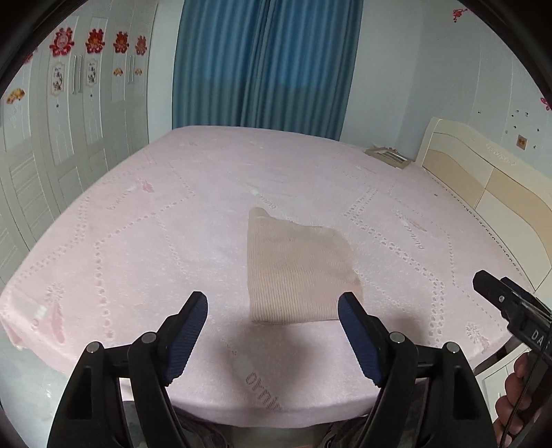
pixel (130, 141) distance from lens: 167.0 centimeters.
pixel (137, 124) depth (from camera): 170.3 centimeters.
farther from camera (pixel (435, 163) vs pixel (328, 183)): Pixel (435, 163).
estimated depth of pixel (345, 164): 107.4 centimeters.
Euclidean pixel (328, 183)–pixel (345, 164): 35.7 centimeters.
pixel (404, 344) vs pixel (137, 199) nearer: Pixel (404, 344).
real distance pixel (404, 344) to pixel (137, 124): 256.6 centimeters.
